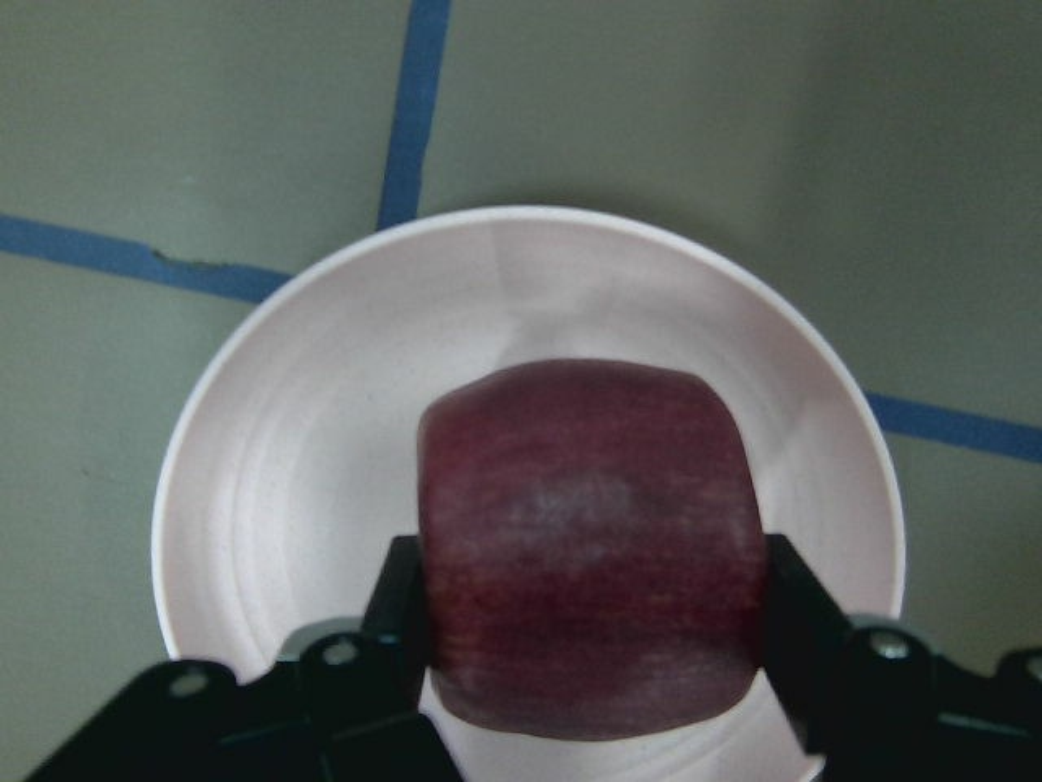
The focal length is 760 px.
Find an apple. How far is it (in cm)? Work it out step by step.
Pixel: (595, 549)
Edges: (575, 359), (611, 739)
Size in pixels = √((611 - 575)² + (739 - 359)²) = 382 px
Real size ≈ 7.2 cm
Distance from the camera = focal length × real size / size in pixels = 760 × 7.2 / 382 = 14.3 cm
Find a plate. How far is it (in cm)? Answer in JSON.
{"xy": [287, 481], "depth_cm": 21.1}
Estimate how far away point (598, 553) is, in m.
0.131
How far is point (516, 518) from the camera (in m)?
0.132
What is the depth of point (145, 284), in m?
0.205
